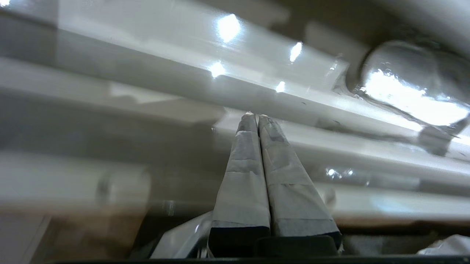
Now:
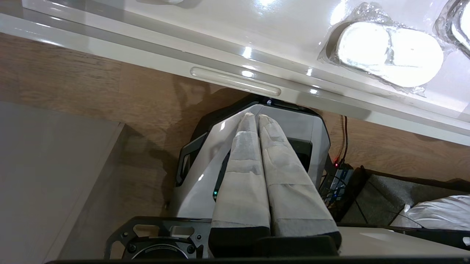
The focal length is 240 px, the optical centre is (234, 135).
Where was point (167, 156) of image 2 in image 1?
[114, 243]
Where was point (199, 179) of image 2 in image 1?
out of view
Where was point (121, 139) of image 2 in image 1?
[45, 242]
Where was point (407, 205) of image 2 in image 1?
out of view
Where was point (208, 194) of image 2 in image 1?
out of view
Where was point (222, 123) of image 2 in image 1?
[173, 230]
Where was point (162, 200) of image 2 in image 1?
out of view
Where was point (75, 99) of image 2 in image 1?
out of view
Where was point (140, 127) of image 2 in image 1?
[74, 218]
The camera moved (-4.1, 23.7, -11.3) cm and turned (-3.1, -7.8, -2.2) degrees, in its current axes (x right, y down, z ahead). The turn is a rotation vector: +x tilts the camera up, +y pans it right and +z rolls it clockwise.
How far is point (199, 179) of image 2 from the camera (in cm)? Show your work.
Match in image 1: out of view, so can't triangulate
Depth by eye ≈ 79.6 cm
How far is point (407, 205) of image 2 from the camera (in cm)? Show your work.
Match in image 1: out of view, so can't triangulate
Depth by eye ≈ 98.3 cm
